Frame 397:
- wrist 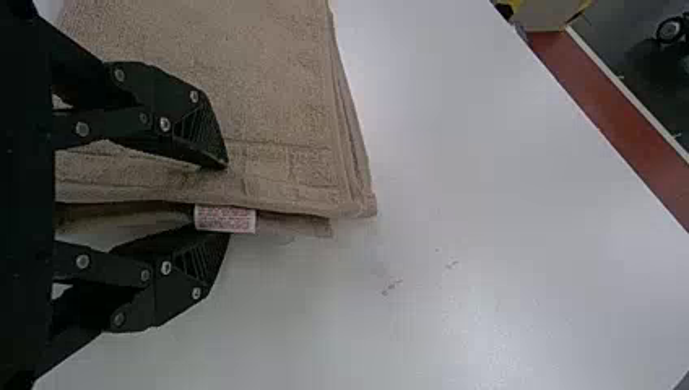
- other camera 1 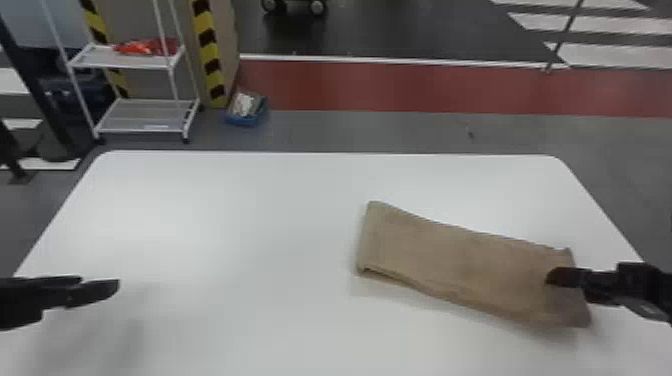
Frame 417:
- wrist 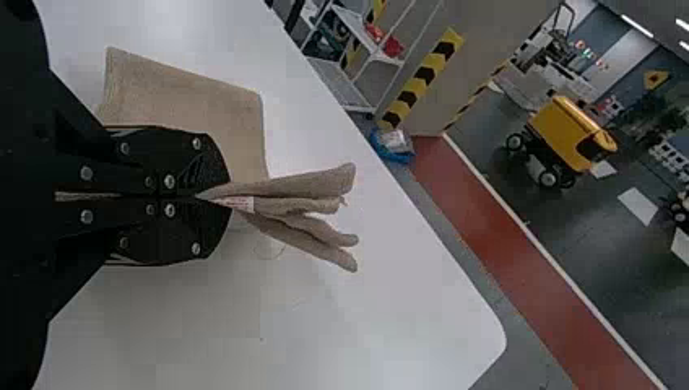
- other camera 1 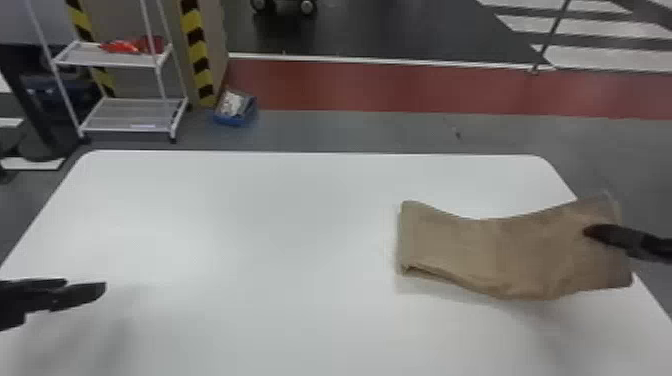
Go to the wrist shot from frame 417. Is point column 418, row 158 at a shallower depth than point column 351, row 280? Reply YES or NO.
NO

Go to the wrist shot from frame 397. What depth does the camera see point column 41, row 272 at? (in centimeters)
10.9 cm

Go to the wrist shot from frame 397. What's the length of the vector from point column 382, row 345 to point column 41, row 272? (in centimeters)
15.5 cm

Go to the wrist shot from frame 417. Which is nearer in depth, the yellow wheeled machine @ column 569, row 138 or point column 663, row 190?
the yellow wheeled machine @ column 569, row 138

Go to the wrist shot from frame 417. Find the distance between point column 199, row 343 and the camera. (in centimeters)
27.4 cm

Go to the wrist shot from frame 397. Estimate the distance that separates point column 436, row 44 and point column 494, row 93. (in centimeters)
7.8 cm

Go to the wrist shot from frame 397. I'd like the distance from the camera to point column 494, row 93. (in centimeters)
35.5 cm

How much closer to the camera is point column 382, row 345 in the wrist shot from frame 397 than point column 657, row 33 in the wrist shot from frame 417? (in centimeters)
837.9 cm

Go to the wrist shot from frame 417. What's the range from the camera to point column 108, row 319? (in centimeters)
25.2 cm

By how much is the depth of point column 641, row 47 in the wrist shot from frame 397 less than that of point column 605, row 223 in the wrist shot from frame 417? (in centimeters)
113.1 cm

